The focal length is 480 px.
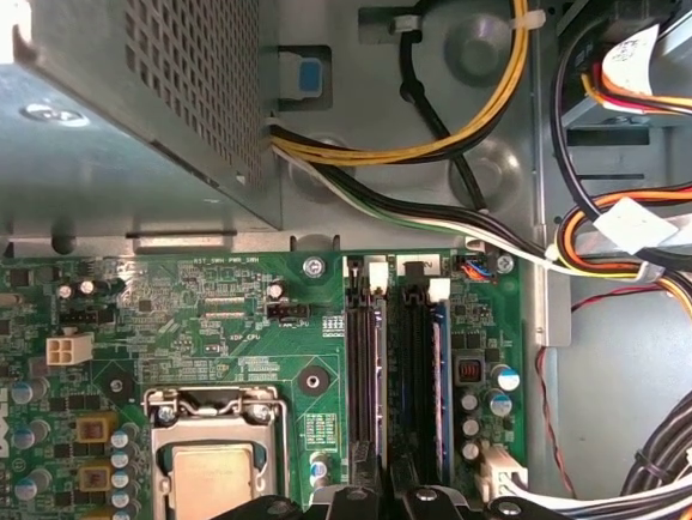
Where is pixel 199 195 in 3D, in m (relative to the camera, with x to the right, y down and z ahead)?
(-0.033, -0.014, 0.108)

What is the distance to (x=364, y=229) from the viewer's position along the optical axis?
0.190 metres

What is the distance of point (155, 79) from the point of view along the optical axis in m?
0.069

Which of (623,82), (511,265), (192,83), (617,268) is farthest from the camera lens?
(511,265)

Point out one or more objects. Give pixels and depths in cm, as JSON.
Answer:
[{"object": "green motherboard", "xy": [211, 307], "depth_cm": 18.1}]

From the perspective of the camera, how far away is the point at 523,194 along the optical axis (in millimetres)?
191

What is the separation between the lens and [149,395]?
0.177 meters

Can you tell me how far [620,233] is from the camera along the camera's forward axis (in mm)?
116

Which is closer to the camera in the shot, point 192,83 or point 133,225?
point 192,83

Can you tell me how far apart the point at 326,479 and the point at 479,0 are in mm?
199

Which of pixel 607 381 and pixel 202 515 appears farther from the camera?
pixel 607 381

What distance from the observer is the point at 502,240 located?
173 millimetres

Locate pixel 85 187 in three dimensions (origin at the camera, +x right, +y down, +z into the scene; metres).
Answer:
(-0.052, -0.014, 0.095)

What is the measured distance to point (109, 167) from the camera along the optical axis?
7.9 cm

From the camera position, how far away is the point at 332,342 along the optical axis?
0.590 feet

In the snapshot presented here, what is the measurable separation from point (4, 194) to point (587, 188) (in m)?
0.189

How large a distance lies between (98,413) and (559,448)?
18.1cm

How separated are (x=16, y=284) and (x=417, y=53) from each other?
7.13 inches
